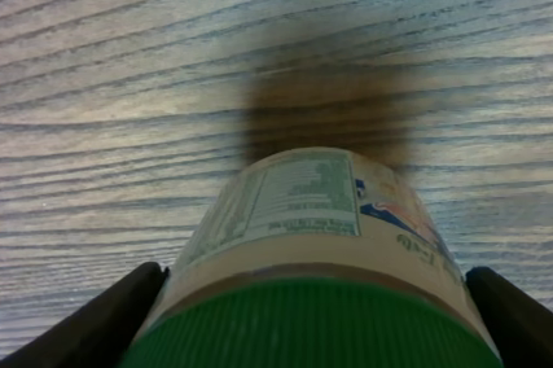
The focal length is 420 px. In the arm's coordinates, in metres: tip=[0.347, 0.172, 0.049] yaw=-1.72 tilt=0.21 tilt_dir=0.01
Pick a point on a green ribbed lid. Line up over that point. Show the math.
Green ribbed lid: pixel (311, 322)
Going straight down, the gripper lands at: (335, 196)
Error right in the image ≈ -0.002 m
Error up in the image ≈ 0.017 m (measured in the arm's xy plane; from this camera angle, the point appears below the landing spot)
Image right, in the arm's axes = (cos(yaw), sin(yaw)) = (cos(-1.72), sin(-1.72)) = (-0.149, -0.989)
Image up, in the arm's axes = (-sin(yaw), cos(yaw)) = (0.989, -0.149)
Move = error right · image right + error up · image up = -0.002 · (-0.149, -0.989) + 0.017 · (0.989, -0.149) = (0.017, -0.001) m
Target = tip + move = (0.347, 0.172) + (0.017, -0.001) = (0.364, 0.171) m
Length of the move = √(0.017² + (-0.001)²) = 0.017 m
Lined up to begin with (within 0.02 m)? 0.017 < 0.02, so yes
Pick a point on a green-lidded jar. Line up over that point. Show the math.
Green-lidded jar: pixel (314, 283)
Going straight down, the gripper lands at: (335, 196)
Error right in the image ≈ -0.001 m
Error up in the image ≈ 0.020 m (measured in the arm's xy plane; from this camera angle, the point appears below the landing spot)
Image right, in the arm's axes = (cos(yaw), sin(yaw)) = (cos(-1.72), sin(-1.72)) = (-0.149, -0.989)
Image up, in the arm's axes = (-sin(yaw), cos(yaw)) = (0.989, -0.149)
Move = error right · image right + error up · image up = -0.001 · (-0.149, -0.989) + 0.020 · (0.989, -0.149) = (0.020, -0.002) m
Target = tip + move = (0.347, 0.172) + (0.020, -0.002) = (0.367, 0.170) m
Length of the move = √(0.020² + (-0.002)²) = 0.02010 m
Lined up to begin with (within 0.02 m)? 0.02010 ≥ 0.02, so no
